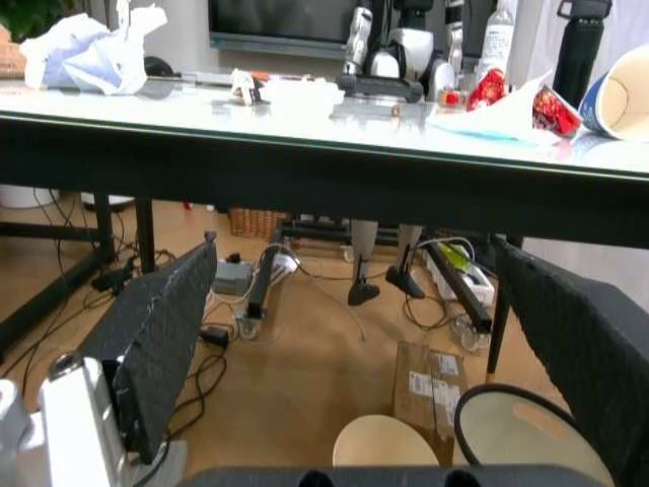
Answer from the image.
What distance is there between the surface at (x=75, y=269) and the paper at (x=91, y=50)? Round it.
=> ~5 feet
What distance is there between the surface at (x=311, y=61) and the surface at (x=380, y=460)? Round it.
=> ~7 feet
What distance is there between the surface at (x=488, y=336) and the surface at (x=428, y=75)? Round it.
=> ~3 feet
